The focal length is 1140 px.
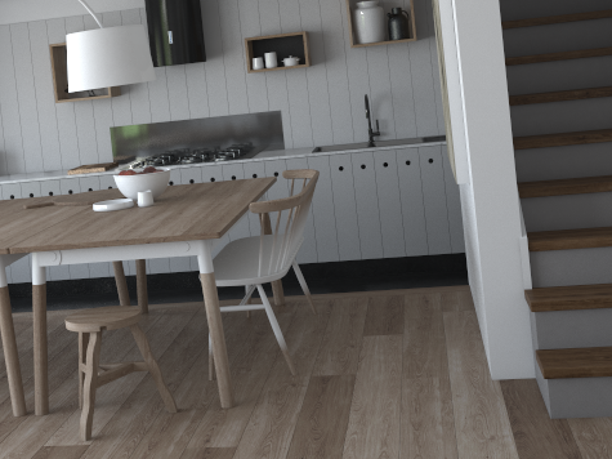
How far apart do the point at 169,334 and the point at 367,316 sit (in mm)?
1082

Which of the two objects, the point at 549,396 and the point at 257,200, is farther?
the point at 257,200

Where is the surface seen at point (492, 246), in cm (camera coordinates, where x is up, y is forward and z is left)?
(-6, 495, -77)

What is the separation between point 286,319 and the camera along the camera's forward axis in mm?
6449

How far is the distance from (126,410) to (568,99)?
255cm

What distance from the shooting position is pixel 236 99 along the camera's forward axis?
8631 millimetres

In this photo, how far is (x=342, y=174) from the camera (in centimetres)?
807

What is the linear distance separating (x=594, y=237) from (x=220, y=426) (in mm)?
1712

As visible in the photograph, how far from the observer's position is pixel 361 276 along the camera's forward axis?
8173mm

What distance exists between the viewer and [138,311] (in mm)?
4800

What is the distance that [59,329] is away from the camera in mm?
6653

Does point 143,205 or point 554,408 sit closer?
point 554,408

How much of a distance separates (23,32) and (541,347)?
542 cm

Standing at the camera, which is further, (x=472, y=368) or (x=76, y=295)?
(x=76, y=295)

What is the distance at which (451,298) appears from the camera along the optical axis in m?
6.62

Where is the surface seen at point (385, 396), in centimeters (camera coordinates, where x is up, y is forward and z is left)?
(-68, 492, -32)

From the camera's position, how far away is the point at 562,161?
214 inches

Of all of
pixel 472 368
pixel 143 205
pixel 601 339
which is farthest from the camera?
pixel 143 205

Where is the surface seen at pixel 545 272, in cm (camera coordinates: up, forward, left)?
(-17, 497, -98)

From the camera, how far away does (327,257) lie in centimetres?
818

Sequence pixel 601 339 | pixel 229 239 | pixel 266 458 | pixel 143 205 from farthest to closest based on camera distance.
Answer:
1. pixel 229 239
2. pixel 143 205
3. pixel 601 339
4. pixel 266 458

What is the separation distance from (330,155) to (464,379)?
324 centimetres

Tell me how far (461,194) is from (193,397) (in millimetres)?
2250
